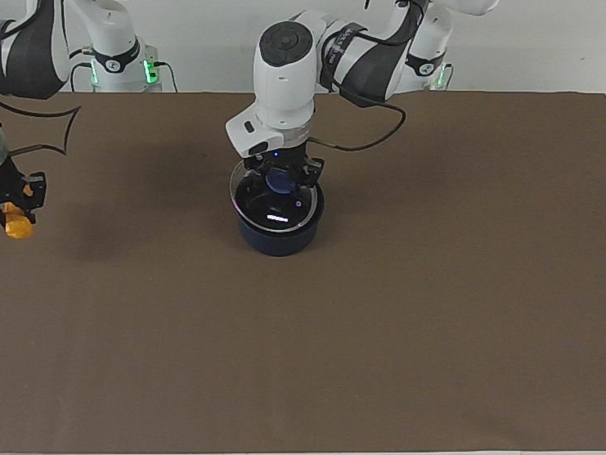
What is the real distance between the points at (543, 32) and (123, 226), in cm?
174.4
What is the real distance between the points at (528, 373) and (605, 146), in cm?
61.1
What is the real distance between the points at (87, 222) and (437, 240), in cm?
70.3
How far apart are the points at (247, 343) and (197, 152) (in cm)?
44.9
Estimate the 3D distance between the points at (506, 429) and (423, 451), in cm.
14.2
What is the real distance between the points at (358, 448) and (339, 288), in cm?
26.9
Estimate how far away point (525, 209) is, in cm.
104.5
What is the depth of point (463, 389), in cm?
83.6
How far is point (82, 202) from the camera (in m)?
1.05
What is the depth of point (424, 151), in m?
1.14
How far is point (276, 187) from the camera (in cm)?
92.1
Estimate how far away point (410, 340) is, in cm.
88.3
